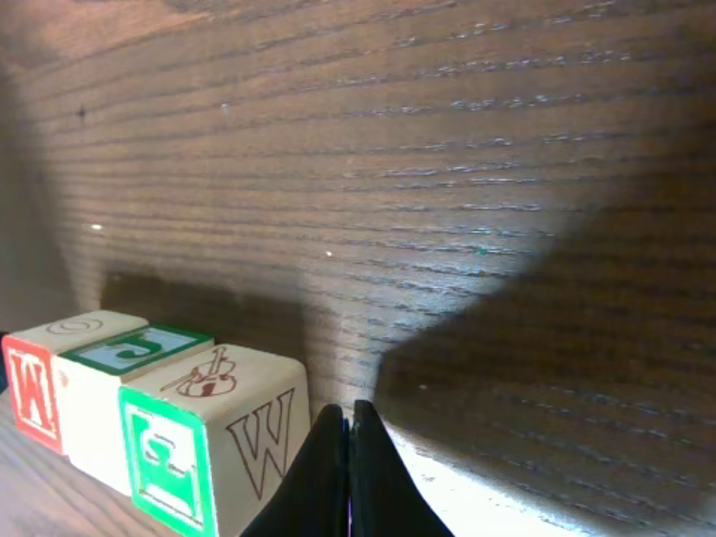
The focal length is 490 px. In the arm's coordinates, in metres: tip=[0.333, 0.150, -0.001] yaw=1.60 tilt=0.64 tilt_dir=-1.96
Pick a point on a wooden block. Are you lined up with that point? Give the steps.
Wooden block: pixel (33, 345)
Where the gripper would land, going straight down: (367, 420)
Offset right in the picture ≈ -0.084 m
Offset up in the picture ≈ 0.008 m
Picture right, in the arm's axes = (cos(yaw), sin(yaw)) = (cos(1.60), sin(1.60)) = (-0.029, 1.000)
Picture up, in the arm's axes = (-sin(yaw), cos(yaw)) = (-1.000, -0.029)
Move = offset right × picture right + offset up × picture up = -0.084 × (-0.029, 1.000) + 0.008 × (-1.000, -0.029) = (-0.006, -0.084) m
Goal = tip + move = (0.333, 0.150) + (-0.006, -0.084) = (0.327, 0.066) m
Distance to move = √((-0.006)² + (-0.084)²) = 0.084 m
Lined up (within 0.02 m)? 0.084 ≥ 0.02, so no
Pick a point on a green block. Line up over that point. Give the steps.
Green block: pixel (166, 437)
Where the gripper would land, going straight down: (367, 420)
Offset right in the picture ≈ -0.029 m
Offset up in the picture ≈ 0.001 m
Picture right, in the arm's axes = (cos(yaw), sin(yaw)) = (cos(1.60), sin(1.60)) = (-0.029, 1.000)
Picture up, in the arm's axes = (-sin(yaw), cos(yaw)) = (-1.000, -0.029)
Move = offset right × picture right + offset up × picture up = -0.029 × (-0.029, 1.000) + 0.001 × (-1.000, -0.029) = (0.000, -0.029) m
Goal = tip + move = (0.333, 0.150) + (0.000, -0.029) = (0.333, 0.121) m
Distance to move = √(0.000² + (-0.029)²) = 0.029 m
Lined up before the move (within 0.02 m)? 0.029 ≥ 0.02, so no
